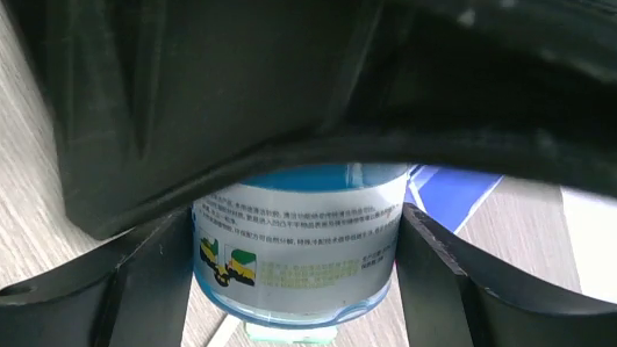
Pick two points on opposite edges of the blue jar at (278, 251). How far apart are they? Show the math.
Actual span ≈ 5.6 cm
Opposite edges: (193, 249), (394, 254)
Apparent span = √((394 - 193)² + (254 - 249)²) = 201 px
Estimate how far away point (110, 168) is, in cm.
8.0
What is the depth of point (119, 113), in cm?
7.4
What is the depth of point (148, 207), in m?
0.079
